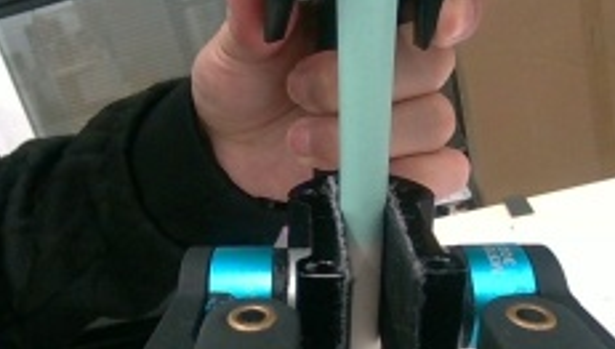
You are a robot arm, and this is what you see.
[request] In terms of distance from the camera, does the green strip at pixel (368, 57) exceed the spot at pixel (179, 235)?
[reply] nope
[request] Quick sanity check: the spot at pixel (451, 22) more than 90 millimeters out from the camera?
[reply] yep
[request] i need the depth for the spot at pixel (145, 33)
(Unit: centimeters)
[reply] 219.2 centimeters
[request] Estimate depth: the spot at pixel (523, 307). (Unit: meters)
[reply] 0.072 meters
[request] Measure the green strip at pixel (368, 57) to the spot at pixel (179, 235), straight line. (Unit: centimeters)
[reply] 22.2 centimeters
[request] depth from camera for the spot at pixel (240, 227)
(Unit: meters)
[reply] 0.278 meters
